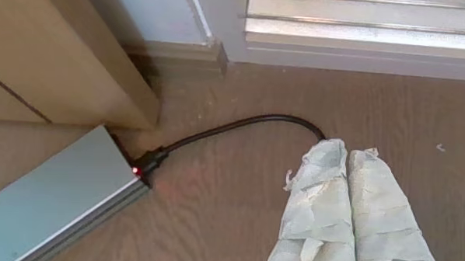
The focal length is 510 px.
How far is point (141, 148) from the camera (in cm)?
73.9
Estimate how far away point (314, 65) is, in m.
0.762
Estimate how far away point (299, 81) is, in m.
0.761
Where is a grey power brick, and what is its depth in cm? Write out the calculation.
Position in the image: (55, 200)
Opposite edges: (32, 170), (77, 238)
Apparent size = √((77 - 32)² + (238 - 170)²) = 82 px
Actual size ≈ 10.9 cm
Depth = focal length × actual size / apparent size = 510 × 10.9 / 82 = 67.8 cm
